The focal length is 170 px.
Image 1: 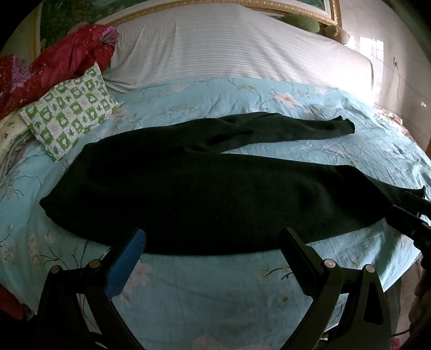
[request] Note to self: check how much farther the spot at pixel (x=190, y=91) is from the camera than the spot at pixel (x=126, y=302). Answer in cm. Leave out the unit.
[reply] 38.8
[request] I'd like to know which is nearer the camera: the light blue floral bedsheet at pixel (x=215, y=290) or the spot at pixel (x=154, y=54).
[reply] light blue floral bedsheet at pixel (x=215, y=290)
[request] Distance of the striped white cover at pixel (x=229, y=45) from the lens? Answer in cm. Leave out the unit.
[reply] 46.4
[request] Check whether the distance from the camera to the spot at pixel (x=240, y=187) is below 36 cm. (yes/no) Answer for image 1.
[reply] Yes
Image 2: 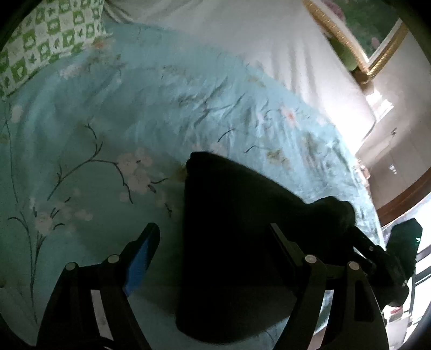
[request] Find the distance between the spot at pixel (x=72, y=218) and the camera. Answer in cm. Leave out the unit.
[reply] 10.8
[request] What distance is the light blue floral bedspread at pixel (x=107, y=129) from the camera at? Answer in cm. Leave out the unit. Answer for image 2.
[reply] 16.7
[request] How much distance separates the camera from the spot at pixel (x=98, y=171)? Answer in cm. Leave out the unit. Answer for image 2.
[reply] 14.2
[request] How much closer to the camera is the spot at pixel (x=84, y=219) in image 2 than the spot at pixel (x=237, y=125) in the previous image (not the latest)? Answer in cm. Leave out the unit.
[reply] 16.7
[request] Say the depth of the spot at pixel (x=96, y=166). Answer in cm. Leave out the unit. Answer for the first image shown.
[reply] 23.7
